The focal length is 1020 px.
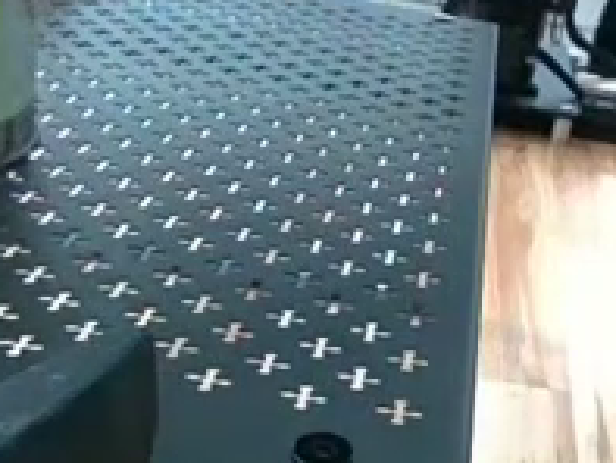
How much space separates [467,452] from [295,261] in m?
0.067

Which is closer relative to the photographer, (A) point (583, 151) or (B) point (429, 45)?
(B) point (429, 45)

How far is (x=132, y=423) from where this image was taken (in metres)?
0.104

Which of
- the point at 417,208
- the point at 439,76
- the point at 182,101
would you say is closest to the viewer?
the point at 417,208

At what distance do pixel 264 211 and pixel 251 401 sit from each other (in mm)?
76

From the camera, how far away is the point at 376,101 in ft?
1.035

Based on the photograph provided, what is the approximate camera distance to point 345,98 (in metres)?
0.316

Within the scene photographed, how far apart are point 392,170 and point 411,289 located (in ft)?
0.214

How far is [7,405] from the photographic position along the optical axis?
0.089m

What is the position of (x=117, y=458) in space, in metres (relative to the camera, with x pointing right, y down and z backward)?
(-0.018, 0.021, -0.099)

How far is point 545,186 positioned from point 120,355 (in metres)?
0.573

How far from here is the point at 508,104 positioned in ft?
2.361

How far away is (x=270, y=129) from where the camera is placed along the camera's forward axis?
0.282 metres

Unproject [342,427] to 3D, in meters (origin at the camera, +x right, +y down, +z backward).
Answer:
(0.006, 0.031, -0.161)

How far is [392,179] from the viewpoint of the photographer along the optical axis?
0.257 m

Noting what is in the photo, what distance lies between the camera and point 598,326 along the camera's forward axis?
1.579ft

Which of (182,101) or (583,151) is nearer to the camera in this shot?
(182,101)

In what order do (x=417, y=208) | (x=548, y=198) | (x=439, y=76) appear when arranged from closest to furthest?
(x=417, y=208) → (x=439, y=76) → (x=548, y=198)

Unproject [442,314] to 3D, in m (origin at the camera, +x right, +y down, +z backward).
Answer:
(0.027, 0.016, -0.197)

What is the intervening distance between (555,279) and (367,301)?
34.5 cm

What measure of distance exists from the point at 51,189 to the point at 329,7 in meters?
0.216

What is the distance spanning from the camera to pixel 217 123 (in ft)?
0.927
